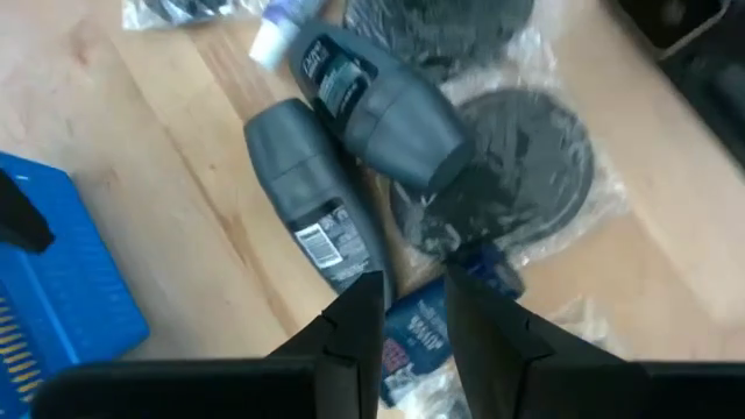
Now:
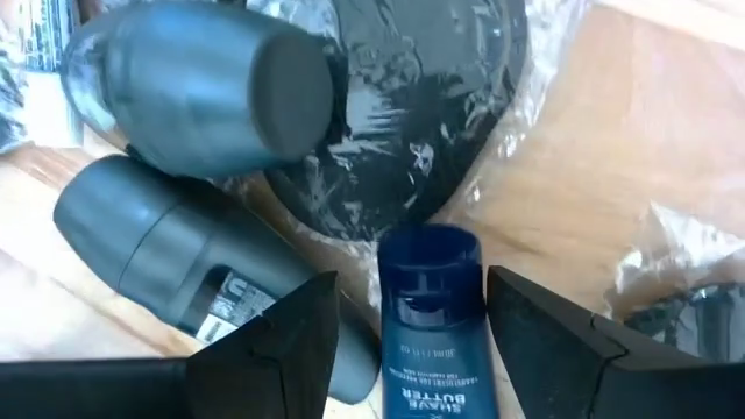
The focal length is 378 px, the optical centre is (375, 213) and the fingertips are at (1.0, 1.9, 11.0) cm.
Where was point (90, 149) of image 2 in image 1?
[272, 77]
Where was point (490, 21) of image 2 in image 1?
[568, 188]
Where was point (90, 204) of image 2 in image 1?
[277, 127]
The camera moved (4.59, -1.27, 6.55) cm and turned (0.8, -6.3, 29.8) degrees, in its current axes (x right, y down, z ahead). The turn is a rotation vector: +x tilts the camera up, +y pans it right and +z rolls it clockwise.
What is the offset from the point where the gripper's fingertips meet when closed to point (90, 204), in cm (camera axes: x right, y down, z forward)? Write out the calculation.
Same point in image 1: (277, 127)
Lens distortion: small
Without the rotation = (277, 127) rotated by (-0.8, 6.3, -29.8) degrees = (291, 182)
Shift in x = 291 - 90 = 201 px
Pixels from centre = 291 - 375 = -84 px
Depth = (focal length × move right - pixels from centre × move ahead) / shift = (378 × 4.59 - (-84) × 6.55) / 201 = (1735.02 - (-550.2)) / 201 = 2285.22 / 201 = 11.4 cm
Right of the camera = (x - centre x) × depth / focal length = (90 - 375) × 11.4 / 378 = -8.6 cm
Down from the camera = (y - centre y) × depth / focal length = (204 - 213) × 11.4 / 378 = -0.3 cm
From the fingertips = (right, down, depth) - fingertips = (-8.6, -0.3, 11.4) - (1.0, 1.9, 11.0) = (-9.6, -2.2, 0.4) cm
Would the fingertips close on that exact spot? no
